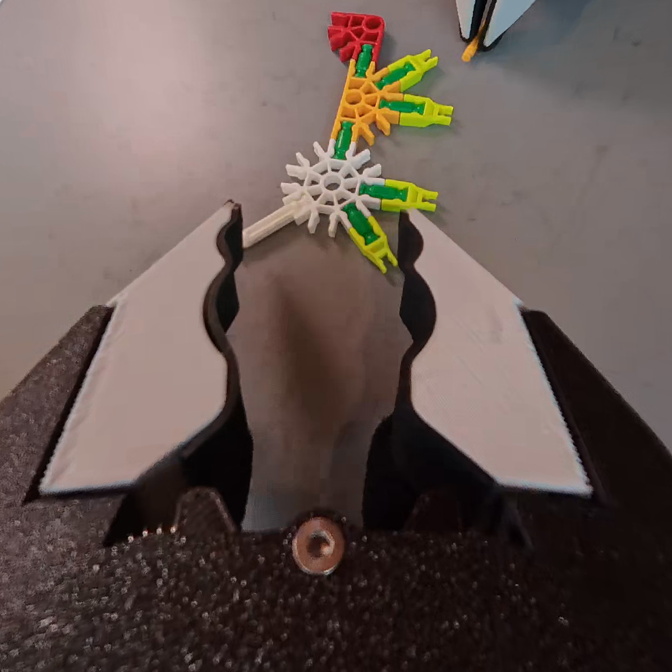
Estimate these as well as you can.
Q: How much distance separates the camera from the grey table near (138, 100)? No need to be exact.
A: 179 millimetres
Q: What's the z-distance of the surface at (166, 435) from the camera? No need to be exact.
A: 72 millimetres
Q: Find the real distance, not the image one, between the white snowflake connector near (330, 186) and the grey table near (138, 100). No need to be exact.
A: 96 millimetres
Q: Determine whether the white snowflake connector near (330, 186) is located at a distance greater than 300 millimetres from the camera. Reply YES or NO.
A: NO
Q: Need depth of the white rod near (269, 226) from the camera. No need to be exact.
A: 159 millimetres
